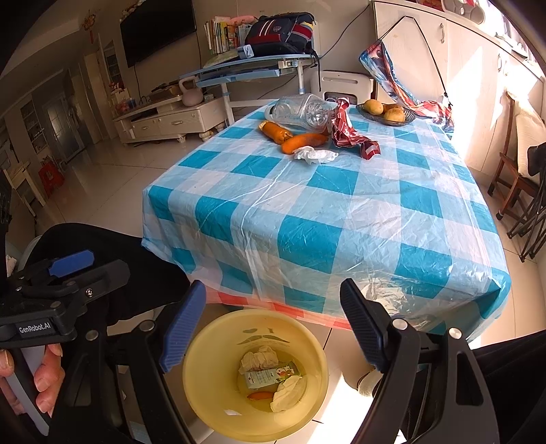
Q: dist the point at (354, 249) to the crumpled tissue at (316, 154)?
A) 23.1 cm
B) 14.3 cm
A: B)
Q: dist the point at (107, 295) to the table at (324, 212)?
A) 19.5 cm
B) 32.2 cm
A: B)
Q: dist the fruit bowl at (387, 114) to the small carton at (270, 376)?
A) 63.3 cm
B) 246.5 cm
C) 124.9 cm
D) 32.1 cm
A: A)
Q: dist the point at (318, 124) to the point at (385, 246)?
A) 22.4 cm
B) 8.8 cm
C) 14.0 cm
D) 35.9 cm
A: A)
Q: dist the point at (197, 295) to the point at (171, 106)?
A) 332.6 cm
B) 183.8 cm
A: B)
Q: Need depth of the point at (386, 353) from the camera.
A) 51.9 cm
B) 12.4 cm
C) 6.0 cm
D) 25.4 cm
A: C)
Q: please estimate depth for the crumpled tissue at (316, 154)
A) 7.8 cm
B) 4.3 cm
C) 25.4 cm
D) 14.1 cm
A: C)
